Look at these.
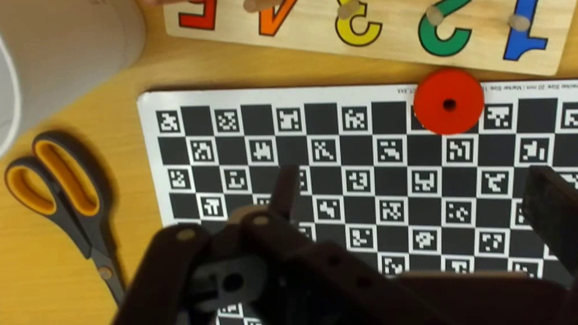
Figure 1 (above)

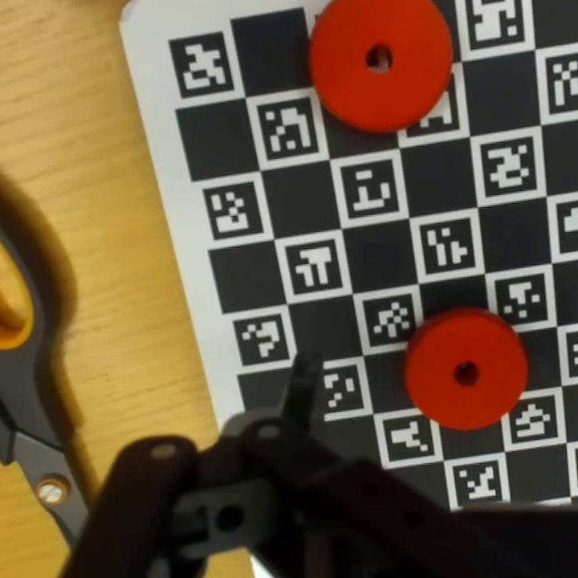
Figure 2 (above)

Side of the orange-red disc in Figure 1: right.
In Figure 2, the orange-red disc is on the right.
